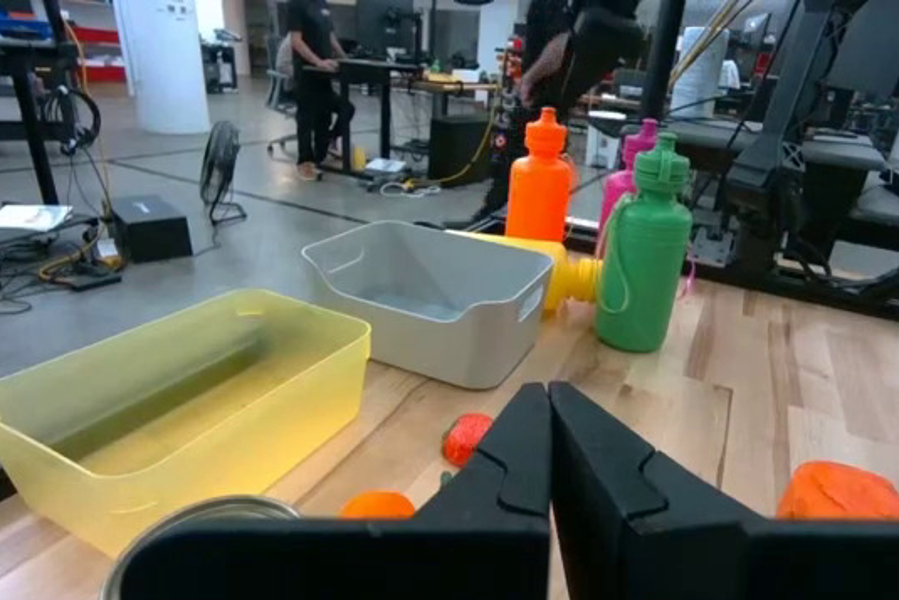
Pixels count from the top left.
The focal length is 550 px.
Would you say the shallow yellow translucent plastic bin @ 167,419 is less than 20 cm from the gripper's fingertips? True or false?

false

In the direction the fingers point, how far is the green plastic squeeze bottle @ 649,234 ahead of the jaws? A rough figure will do.

~37 cm

With respect to the gripper, is the green plastic squeeze bottle @ 649,234 located on the left or on the right?

right

